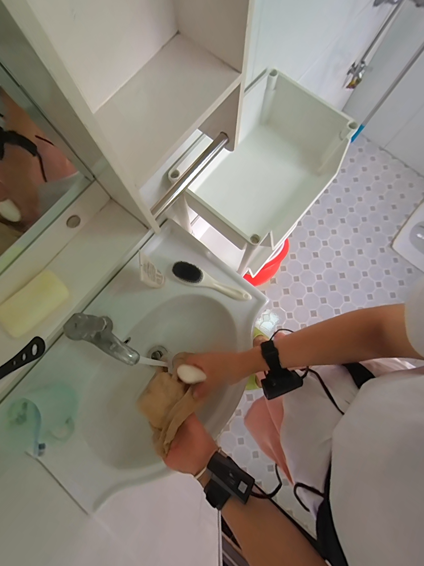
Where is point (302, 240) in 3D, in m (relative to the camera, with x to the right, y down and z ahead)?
(0.546, -0.256, 1.457)

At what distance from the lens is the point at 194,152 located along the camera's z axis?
444mm

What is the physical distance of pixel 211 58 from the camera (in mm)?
284

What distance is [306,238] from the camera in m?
1.463

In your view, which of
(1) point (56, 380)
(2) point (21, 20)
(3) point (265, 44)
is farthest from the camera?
(3) point (265, 44)

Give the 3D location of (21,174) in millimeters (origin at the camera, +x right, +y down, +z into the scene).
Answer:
(-442, -250, 563)

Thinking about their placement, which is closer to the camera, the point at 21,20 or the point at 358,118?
the point at 21,20

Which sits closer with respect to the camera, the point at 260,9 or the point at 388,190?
the point at 260,9

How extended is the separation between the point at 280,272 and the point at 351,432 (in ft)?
3.875

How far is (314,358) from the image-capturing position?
412 mm

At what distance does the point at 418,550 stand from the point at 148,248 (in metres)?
0.591

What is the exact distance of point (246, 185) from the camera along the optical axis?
0.627 meters

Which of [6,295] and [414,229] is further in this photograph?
[414,229]

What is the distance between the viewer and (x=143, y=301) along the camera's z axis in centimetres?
59.4

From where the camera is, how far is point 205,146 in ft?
1.402

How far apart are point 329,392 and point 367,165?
168.1cm

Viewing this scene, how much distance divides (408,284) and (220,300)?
1.381 metres

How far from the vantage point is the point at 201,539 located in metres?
0.662

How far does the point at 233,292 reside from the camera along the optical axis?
0.570m

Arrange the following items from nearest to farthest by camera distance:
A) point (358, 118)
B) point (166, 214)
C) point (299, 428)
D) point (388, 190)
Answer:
1. point (299, 428)
2. point (166, 214)
3. point (358, 118)
4. point (388, 190)

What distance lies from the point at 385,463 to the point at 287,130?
638 millimetres

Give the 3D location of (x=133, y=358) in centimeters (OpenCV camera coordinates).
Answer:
(-15.1, 14.5, 46.6)

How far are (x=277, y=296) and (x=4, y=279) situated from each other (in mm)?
1259
